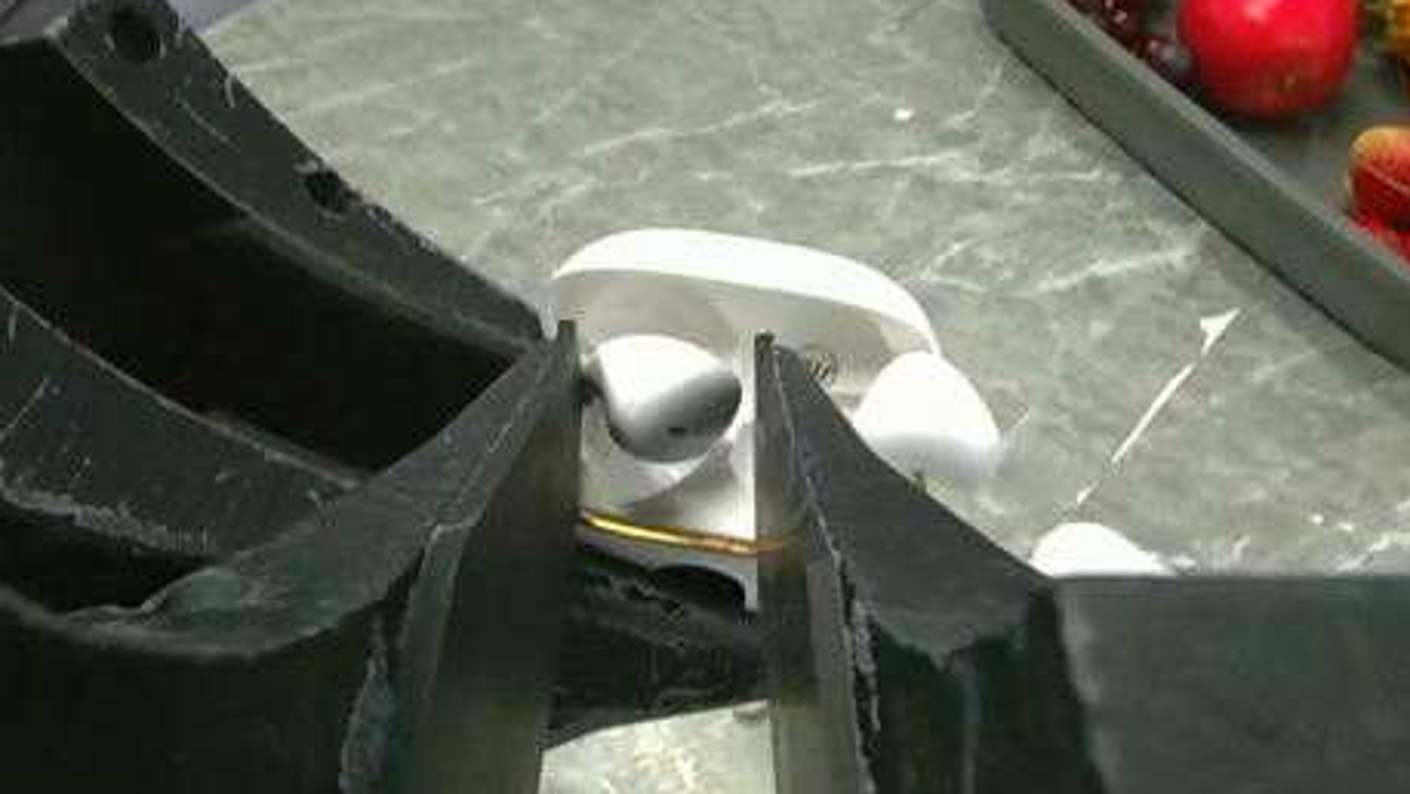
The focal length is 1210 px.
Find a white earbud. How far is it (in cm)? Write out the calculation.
Pixel: (925, 423)
Edge pixels: (878, 373), (983, 478)
Span in the image = √((983 − 878)² + (478 − 373)²) = 148 px
True span ≈ 1.8 cm
Distance = focal length × true span ÷ span in the image = 1210 × 1.8 ÷ 148 = 14.7 cm
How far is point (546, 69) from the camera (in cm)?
63.1
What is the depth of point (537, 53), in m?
0.640
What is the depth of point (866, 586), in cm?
7.6
